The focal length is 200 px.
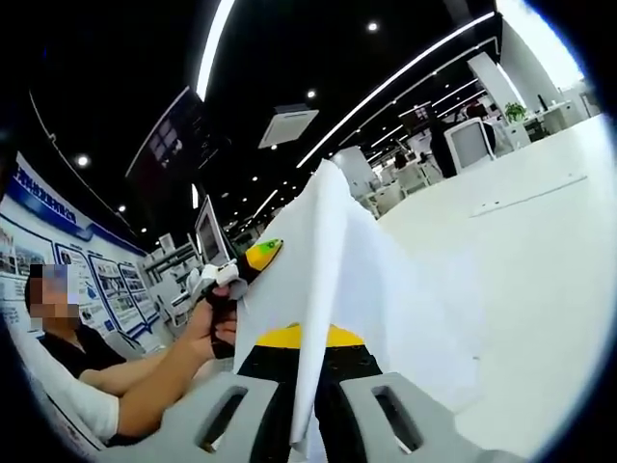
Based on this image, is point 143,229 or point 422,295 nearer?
point 422,295

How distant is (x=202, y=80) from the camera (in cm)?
132.1

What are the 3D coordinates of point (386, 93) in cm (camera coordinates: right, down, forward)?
(197.3, -360.8, 398.9)

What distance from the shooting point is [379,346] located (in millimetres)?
165

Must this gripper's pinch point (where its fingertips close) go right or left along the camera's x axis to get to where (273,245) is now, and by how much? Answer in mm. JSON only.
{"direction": "left", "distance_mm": 53}

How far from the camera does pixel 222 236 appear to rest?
648mm

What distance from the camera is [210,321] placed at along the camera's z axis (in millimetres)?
239

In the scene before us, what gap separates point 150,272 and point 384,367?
5775mm

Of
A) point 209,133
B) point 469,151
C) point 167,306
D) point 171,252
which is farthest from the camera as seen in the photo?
point 171,252

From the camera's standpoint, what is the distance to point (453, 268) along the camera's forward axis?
0.674 ft

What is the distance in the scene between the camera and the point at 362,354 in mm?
81

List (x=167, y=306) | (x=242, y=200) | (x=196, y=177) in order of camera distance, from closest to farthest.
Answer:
1. (x=196, y=177)
2. (x=167, y=306)
3. (x=242, y=200)

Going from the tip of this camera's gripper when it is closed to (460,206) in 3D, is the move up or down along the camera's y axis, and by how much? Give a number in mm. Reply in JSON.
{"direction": "up", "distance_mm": 120}

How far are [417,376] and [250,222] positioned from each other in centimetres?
599.4

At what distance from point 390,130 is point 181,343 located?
666.1 cm

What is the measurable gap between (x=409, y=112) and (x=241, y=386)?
308.0 centimetres

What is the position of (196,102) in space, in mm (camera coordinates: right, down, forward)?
(-428, -501, 564)

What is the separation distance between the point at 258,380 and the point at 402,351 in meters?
0.133

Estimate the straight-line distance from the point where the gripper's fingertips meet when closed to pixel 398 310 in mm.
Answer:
121

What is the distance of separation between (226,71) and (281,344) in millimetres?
2902

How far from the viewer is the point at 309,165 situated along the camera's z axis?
546.1 cm

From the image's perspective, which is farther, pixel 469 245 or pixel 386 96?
pixel 386 96

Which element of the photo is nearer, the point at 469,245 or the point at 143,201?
the point at 469,245

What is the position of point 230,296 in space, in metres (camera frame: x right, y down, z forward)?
(-0.101, 0.081, 0.241)

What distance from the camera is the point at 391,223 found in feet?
2.046

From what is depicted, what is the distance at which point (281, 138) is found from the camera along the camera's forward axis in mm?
3429

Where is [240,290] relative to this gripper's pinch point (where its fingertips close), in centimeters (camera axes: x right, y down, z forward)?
(-9.7, 1.6, 11.2)
